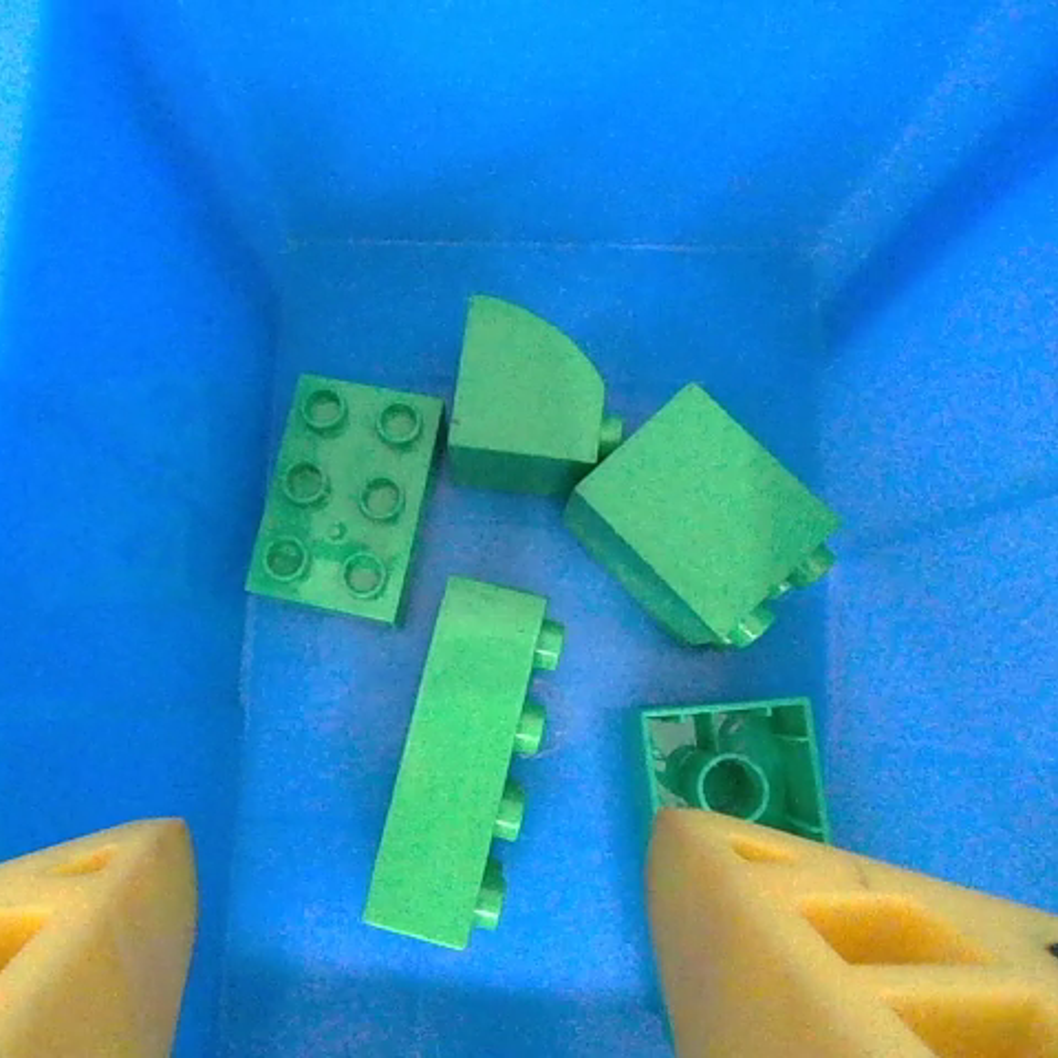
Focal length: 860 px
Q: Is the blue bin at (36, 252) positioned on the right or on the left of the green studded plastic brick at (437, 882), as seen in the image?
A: left
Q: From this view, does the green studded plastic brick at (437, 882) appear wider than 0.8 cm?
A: Yes.
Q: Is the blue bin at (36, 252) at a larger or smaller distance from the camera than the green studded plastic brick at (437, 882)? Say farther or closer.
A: closer
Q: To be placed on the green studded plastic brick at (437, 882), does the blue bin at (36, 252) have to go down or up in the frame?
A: down
